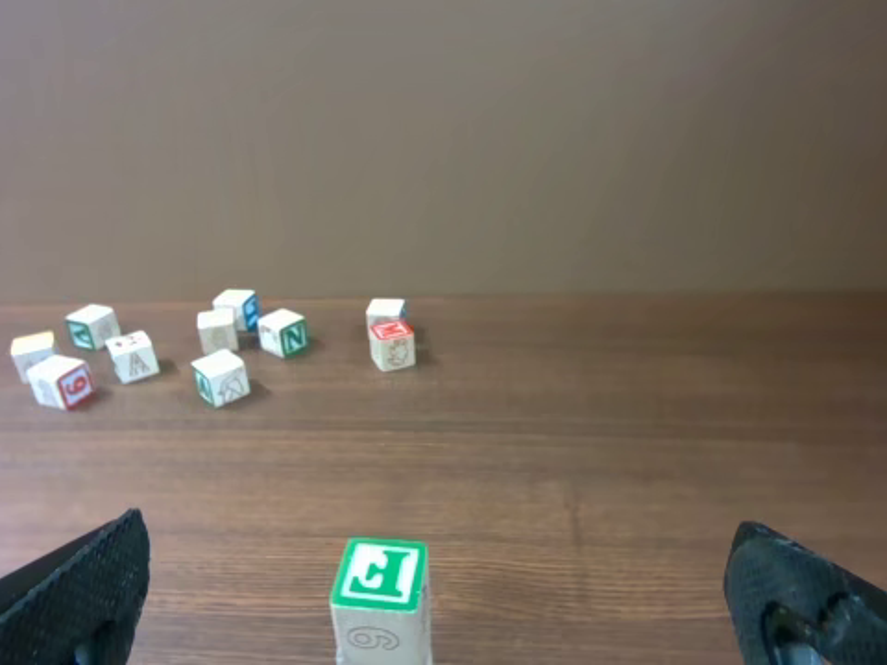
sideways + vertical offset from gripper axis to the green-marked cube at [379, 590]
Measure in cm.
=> left by 2 cm, down by 9 cm
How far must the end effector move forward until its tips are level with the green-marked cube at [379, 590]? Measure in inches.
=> about 3 in
